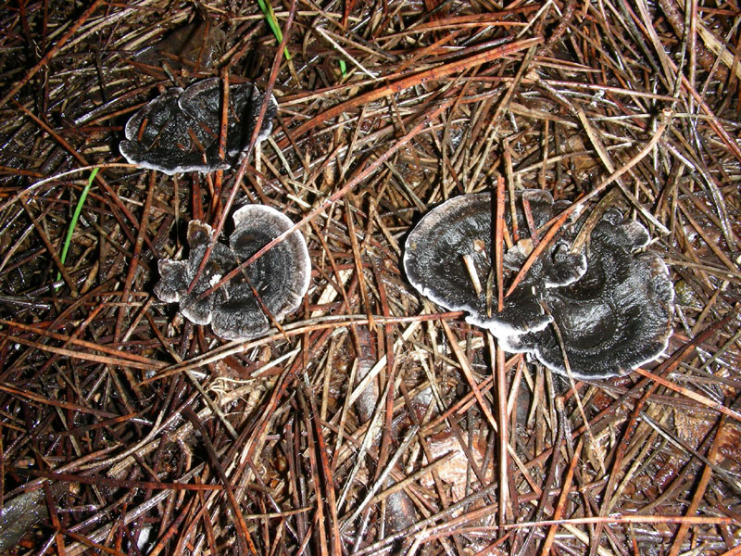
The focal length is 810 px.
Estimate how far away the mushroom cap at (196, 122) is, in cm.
28.3
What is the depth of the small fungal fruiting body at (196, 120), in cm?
28.3
